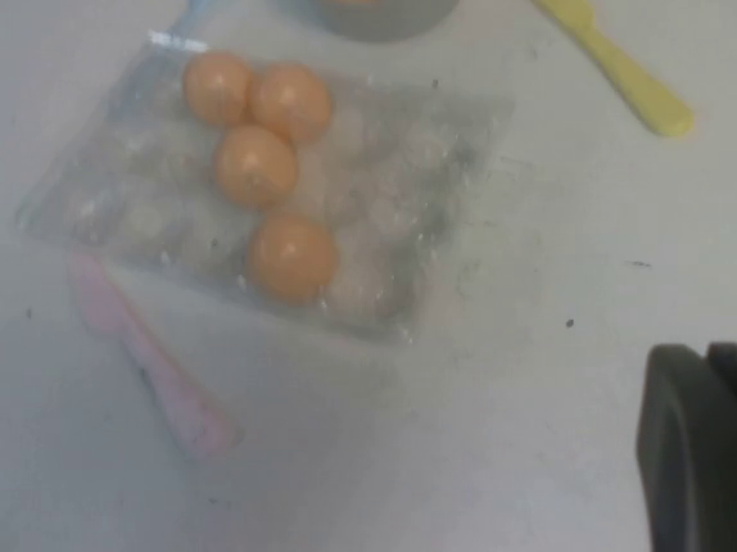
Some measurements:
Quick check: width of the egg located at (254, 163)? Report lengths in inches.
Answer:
1.8 in
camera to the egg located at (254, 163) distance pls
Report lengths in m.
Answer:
0.410 m
